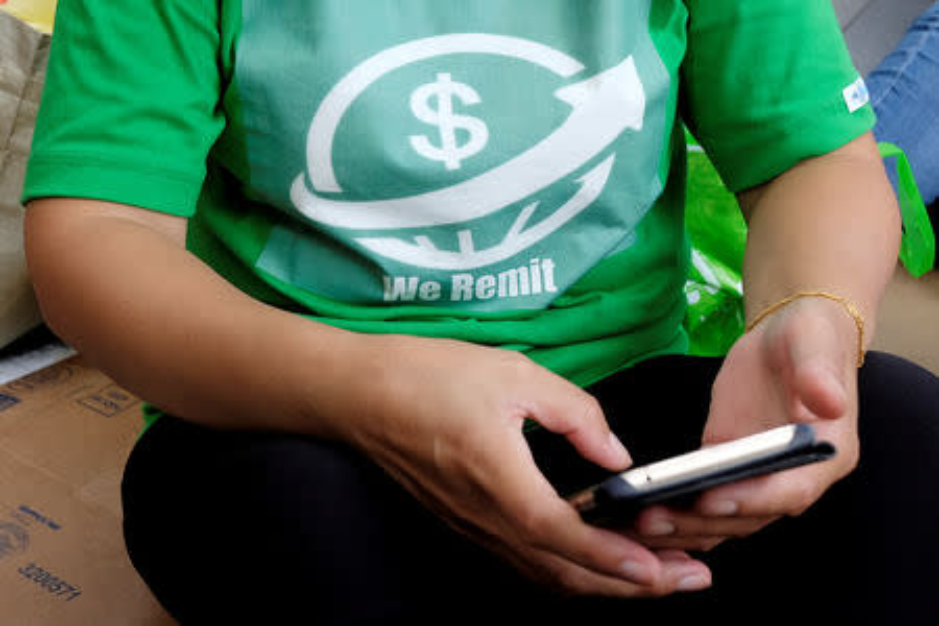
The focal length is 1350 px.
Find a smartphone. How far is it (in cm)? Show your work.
Pixel: (697, 472)
Opposite edges: (576, 508), (829, 443)
Apparent size = √((829 - 576)² + (508 - 443)²) = 261 px
Real size ≈ 13.4 cm
Distance from the camera = focal length · real size / apparent size = 1350 · 13.4 / 261 = 69.3 cm
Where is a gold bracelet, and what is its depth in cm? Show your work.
Pixel: (819, 295)
Opposite edges: (766, 307), (862, 324)
Apparent size = √((862 - 766)² + (324 - 307)²) = 97 px
Real size ≈ 6.1 cm
Distance from the camera = focal length · real size / apparent size = 1350 · 6.1 / 97 = 84.9 cm
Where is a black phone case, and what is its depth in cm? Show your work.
Pixel: (683, 491)
Opposite edges: (581, 514), (831, 445)
Apparent size = √((831 - 581)² + (514 - 445)²) = 259 px
Real size ≈ 13.4 cm
Distance from the camera = focal length · real size / apparent size = 1350 · 13.4 / 259 = 69.8 cm
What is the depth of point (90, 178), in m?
0.833
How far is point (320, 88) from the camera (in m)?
0.839
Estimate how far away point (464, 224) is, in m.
0.890
